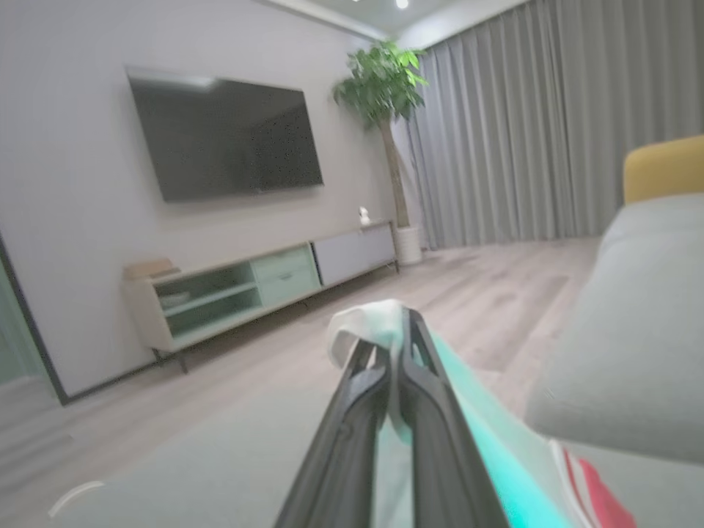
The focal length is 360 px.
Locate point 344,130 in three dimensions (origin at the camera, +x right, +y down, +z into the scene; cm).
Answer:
(-5.9, -117.6, 333.7)

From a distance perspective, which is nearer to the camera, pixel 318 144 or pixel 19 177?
pixel 19 177

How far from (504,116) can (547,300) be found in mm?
2311

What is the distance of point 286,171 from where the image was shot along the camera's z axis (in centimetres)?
274.1

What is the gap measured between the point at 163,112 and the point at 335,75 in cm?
165.7

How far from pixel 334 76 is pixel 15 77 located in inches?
85.66

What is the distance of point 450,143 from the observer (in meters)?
3.761

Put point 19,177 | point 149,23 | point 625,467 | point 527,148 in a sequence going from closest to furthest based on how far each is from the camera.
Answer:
point 625,467, point 19,177, point 149,23, point 527,148

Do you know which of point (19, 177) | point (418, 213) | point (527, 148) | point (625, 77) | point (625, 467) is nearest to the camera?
point (625, 467)

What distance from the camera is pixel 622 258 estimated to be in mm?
909

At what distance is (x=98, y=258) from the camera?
1.969 m

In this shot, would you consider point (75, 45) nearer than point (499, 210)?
Yes

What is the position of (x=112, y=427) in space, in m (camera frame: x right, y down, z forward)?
(-0.951, 0.654, 1.470)

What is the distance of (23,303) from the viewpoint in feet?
5.728

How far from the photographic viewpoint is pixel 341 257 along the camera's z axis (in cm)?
267.8

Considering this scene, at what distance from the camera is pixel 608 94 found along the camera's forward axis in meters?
2.798

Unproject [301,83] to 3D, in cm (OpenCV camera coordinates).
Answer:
(-38.7, -142.1, 301.7)

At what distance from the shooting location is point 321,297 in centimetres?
292.1

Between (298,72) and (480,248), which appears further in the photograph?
(480,248)

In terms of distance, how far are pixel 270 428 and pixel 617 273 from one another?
83.5cm

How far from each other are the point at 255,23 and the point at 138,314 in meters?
2.158

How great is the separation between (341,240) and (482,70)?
2228 mm

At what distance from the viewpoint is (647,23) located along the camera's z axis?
2.547 m
